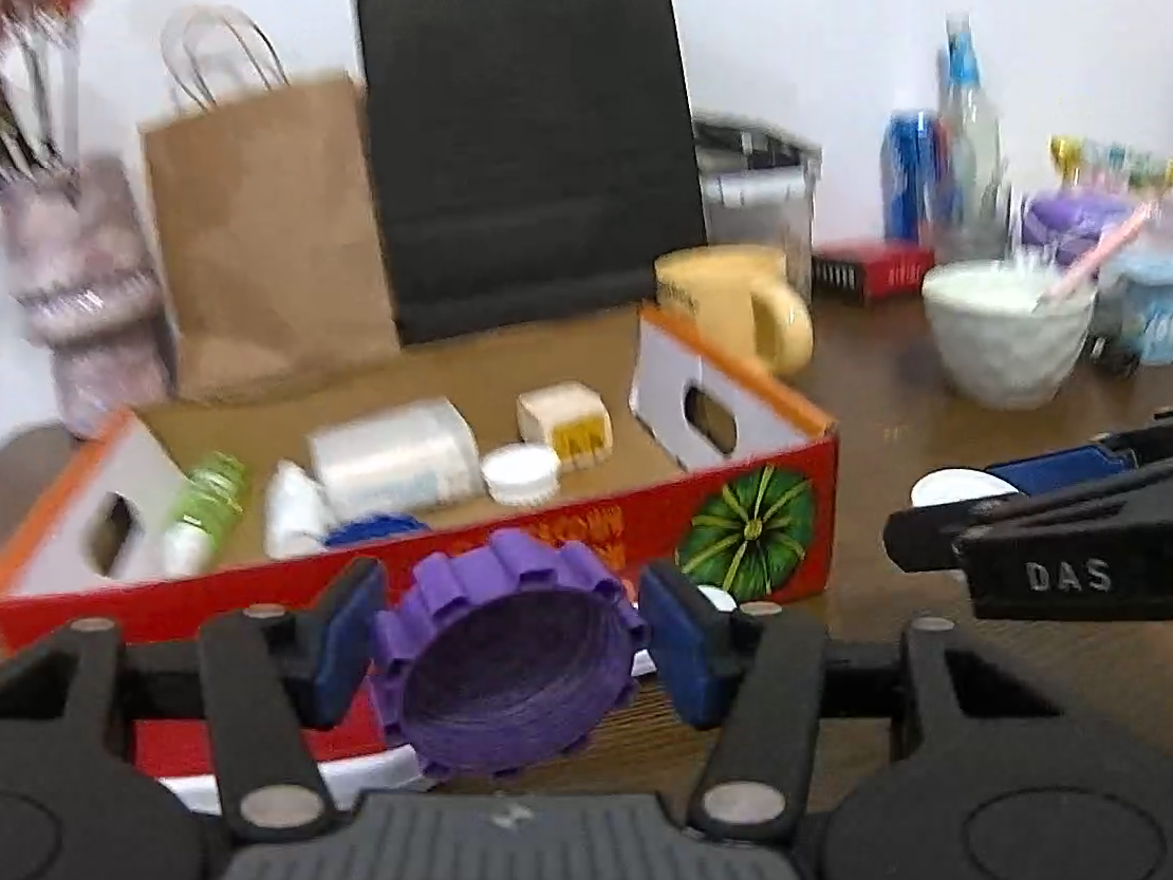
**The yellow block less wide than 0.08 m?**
yes

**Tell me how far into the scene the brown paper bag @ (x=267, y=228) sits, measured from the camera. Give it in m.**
0.640

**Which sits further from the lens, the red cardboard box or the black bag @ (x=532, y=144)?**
black bag

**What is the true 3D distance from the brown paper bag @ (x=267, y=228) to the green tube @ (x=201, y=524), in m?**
0.328

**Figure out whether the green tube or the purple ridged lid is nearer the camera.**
purple ridged lid

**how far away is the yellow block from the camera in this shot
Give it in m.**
0.440

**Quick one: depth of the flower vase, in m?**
0.594

